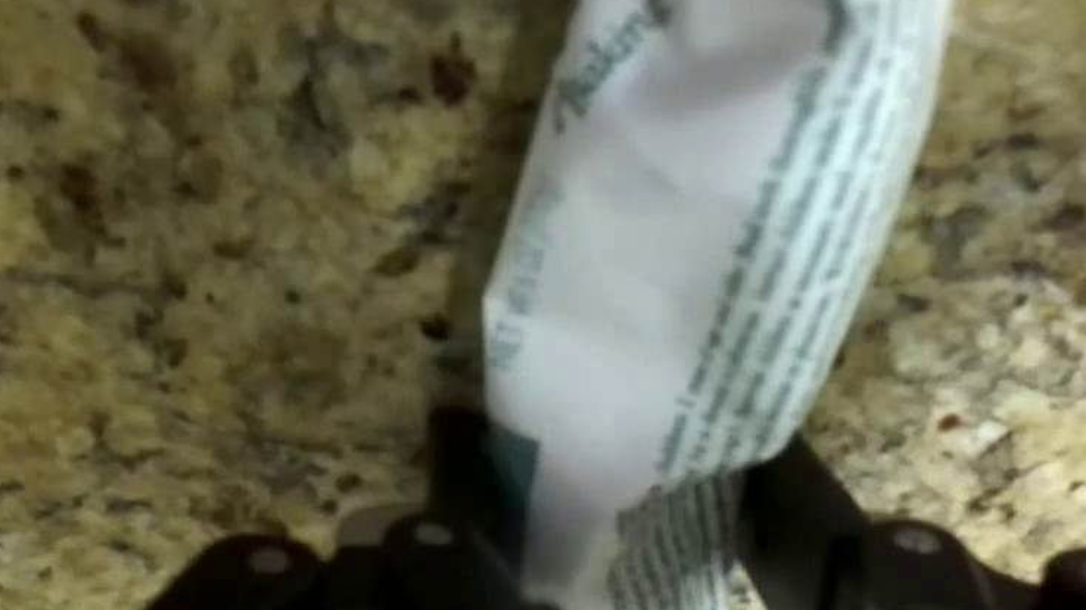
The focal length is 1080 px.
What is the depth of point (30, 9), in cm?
13.4
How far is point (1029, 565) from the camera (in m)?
0.191
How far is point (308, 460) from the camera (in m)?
0.176
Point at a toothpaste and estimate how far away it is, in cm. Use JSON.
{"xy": [706, 192], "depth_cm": 12.1}
